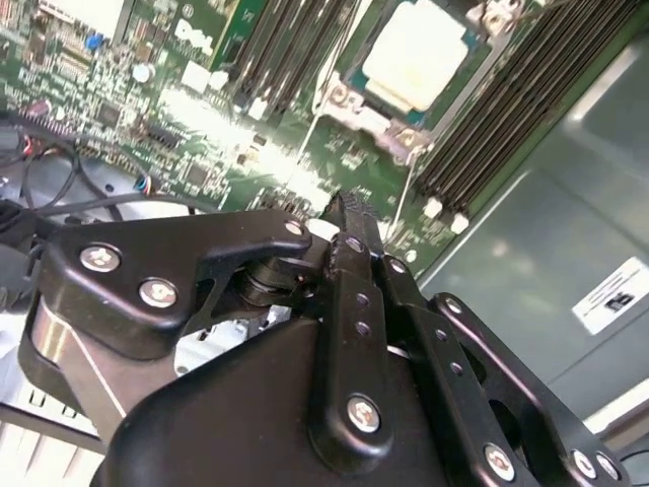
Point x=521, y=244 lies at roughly 21.1 cm from the camera.
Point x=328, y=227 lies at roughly 13.7 cm from the camera.
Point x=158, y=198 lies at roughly 24.6 cm from the camera.
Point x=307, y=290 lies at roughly 11.5 cm from the camera.
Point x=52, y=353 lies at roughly 7.0 cm from the camera.
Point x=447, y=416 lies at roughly 7.2 cm from the camera.
